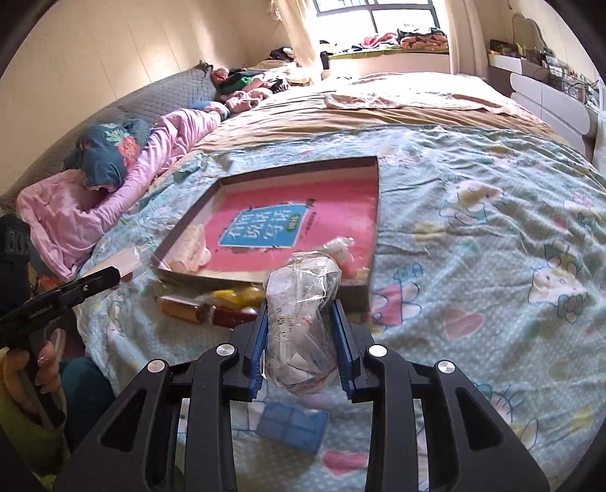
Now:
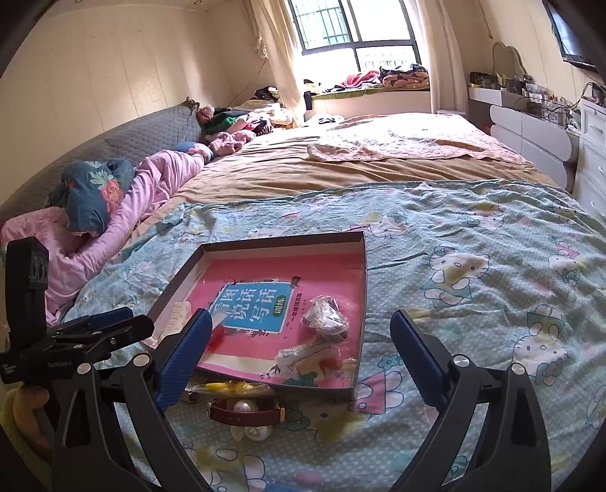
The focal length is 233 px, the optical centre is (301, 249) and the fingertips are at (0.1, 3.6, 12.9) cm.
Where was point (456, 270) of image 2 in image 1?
[470, 194]
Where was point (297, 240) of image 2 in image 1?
[311, 167]
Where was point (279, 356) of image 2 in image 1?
[291, 261]
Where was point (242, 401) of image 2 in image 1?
[249, 307]
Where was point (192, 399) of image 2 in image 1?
[200, 316]
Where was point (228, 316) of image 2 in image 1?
[242, 236]
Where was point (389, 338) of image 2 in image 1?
[405, 250]
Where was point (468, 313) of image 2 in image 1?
[485, 233]
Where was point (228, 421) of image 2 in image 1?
[232, 323]
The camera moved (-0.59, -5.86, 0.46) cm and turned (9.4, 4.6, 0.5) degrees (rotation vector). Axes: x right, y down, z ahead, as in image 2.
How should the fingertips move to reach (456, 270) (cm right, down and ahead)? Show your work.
Same point in image 1: (470, 194)
Lens distortion: too large to triangulate
Depth by eye ≈ 25.4 cm
Right of the camera ≈ 20.2 cm
Down from the camera ≈ 2.7 cm
Offset = (right, down, depth) − fingertips = (20.2, 2.7, 25.4) − (0.1, 3.6, 12.9) = (20.1, -0.9, 12.5) cm
If I closed now, would that point be between the fingertips? no
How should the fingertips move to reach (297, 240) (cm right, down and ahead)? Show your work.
Same point in image 1: (311, 167)
Lens distortion: too large to triangulate
Depth by eye ≈ 36.9 cm
Right of the camera = (x − centre x) × depth / focal length = (297 − 301) × 36.9 / 233 = -0.6 cm
Down from the camera = (y − centre y) × depth / focal length = (240 − 249) × 36.9 / 233 = -1.4 cm
Offset = (right, down, depth) − fingertips = (-0.6, -1.4, 36.9) − (0.1, 3.6, 12.9) = (-0.7, -5.0, 24.0) cm
If I closed now, would that point be between the fingertips? no
